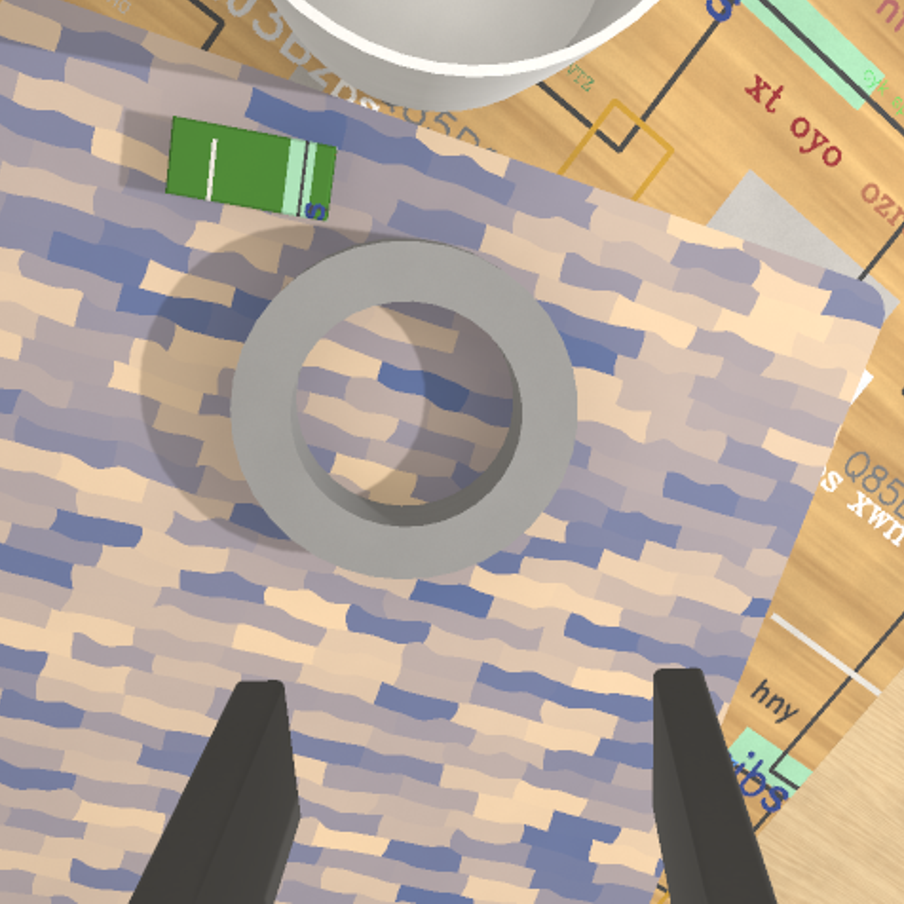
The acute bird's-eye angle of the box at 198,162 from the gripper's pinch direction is 12 degrees.
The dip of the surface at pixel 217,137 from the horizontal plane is 1 degree.
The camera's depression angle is 75 degrees.
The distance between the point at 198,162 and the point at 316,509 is 11.6 centimetres.
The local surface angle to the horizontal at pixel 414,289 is 0 degrees.
